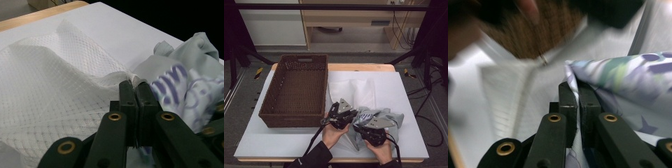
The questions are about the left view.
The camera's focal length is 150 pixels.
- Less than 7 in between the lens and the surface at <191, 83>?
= Yes
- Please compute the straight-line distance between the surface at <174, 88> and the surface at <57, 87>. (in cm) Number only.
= 17.0
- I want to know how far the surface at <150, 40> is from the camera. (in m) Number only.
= 0.367
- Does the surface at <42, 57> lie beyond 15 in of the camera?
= No
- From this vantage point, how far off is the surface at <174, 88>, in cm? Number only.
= 11.3
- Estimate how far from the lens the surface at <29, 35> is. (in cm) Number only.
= 33.8
